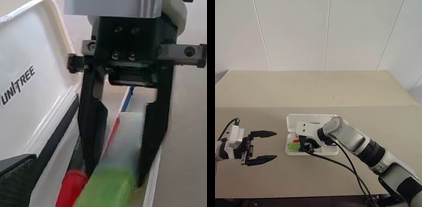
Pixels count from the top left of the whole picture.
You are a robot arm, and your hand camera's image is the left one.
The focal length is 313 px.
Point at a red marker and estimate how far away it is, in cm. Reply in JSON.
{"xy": [70, 192], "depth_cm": 19.0}
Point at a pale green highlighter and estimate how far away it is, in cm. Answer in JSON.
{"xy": [103, 197], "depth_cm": 17.8}
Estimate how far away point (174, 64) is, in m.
0.183
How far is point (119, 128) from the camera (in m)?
0.241
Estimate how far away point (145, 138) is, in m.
0.194
